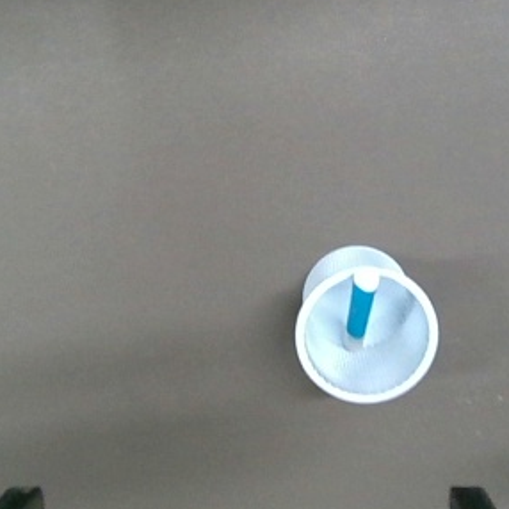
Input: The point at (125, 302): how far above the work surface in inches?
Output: 0.0 inches
